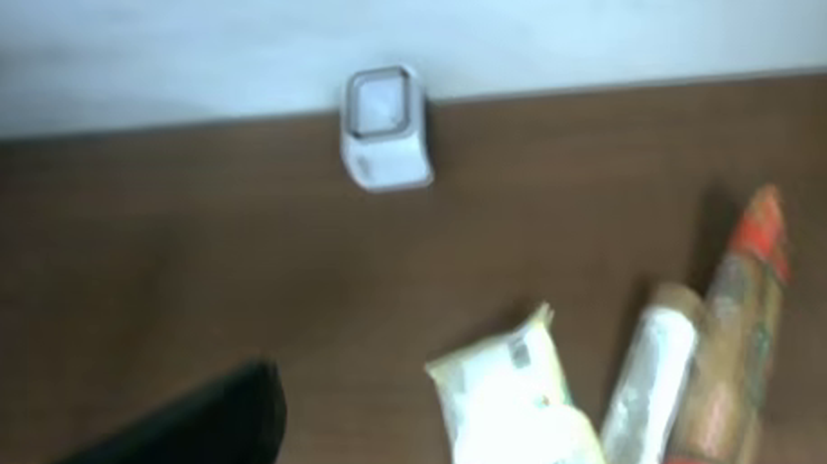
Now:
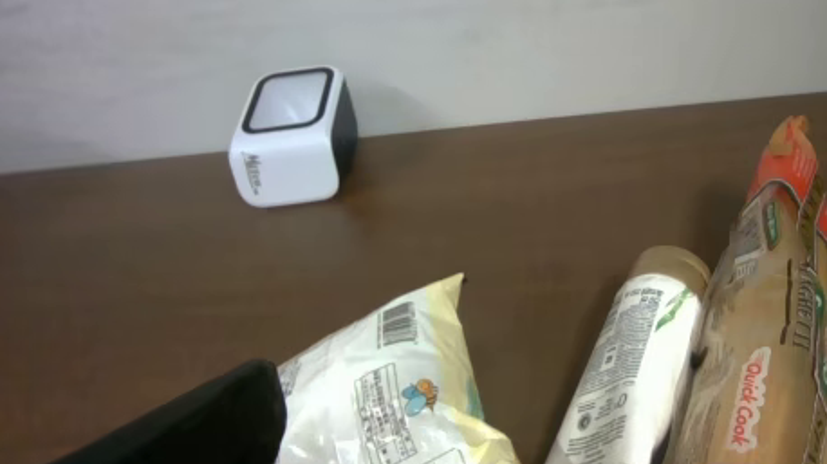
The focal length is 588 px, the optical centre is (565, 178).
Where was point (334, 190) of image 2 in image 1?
[428, 182]
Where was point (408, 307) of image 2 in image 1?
[523, 340]
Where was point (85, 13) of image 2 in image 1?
[186, 16]
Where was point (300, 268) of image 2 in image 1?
[420, 252]
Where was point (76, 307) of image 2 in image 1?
[273, 280]
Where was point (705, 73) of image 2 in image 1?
[715, 58]
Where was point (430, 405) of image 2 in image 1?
[547, 404]
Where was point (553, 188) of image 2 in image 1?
[592, 179]
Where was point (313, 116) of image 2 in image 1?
[403, 121]
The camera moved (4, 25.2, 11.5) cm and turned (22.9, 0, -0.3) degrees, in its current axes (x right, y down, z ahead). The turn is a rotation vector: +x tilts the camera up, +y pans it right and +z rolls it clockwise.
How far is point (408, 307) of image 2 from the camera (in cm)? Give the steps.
In image 1: (523, 340)
Lens distortion: small
Corrected for the turn = (523, 340) rotated by (-22.9, 0, 0.3) degrees = (512, 642)
Disparity in y = 642 - 307 = 335 px
Pixels from centre = 642 - 178 = 464 px
Depth = (focal length · move down - pixels from centre · move ahead) / disparity = (588 · 25.2 - 464 · 11.5) / 335 = (14817.6 - 5336) / 335 = 9481.6 / 335 = 28.3 cm
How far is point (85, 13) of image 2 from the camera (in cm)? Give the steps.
In image 1: (186, 16)
Lens distortion: small
Corrected for the turn = (186, 16) rotated by (-22.9, 0, 0.3) degrees = (197, 253)
Disparity in y = 253 - 13 = 240 px
Pixels from centre = 253 - 178 = 75 px
Depth = (focal length · move down - pixels from centre · move ahead) / disparity = (588 · 25.2 - 75 · 11.5) / 240 = (14817.6 - 862.5) / 240 = 13955.1 / 240 = 58.1 cm
